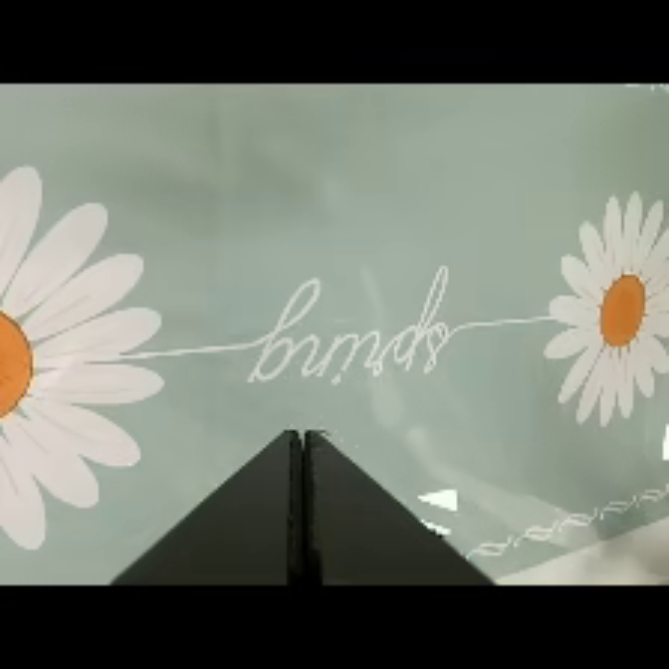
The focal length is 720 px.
Give me the direct distance from the spot at <114, 416> to the spot at <455, 129>. Report lengths in inches.
6.9 in
I'd like the distance from the camera to the spot at <114, 416>. Report lengths in inches.
9.2 in
What distance is the spot at <138, 422> from the camera at, in inches?
9.4 in
Identify whichever of the spot at <150, 120> and the spot at <548, 222> lies farther from the camera.
the spot at <548, 222>
Tell me how far it is between the spot at <548, 222> and the spot at <150, 120>. Report lengths in inches.
7.6 in
